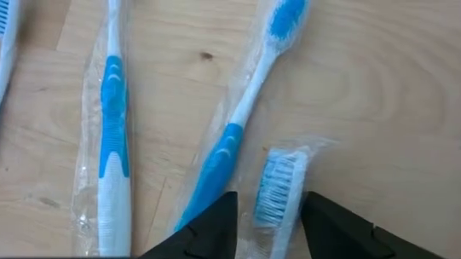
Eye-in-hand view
fingers to the handle at (219,165) forward along the gripper's pointing direction - 13 millimetres.
lateral correction for the blue-and-white toothbrush at (283,175) - 5 millimetres to the right.
the handle at (219,165) left-right relation to gripper - Left.
sensor-to-blue-and-white toothbrush at (283,175) distance - 110 millimetres.
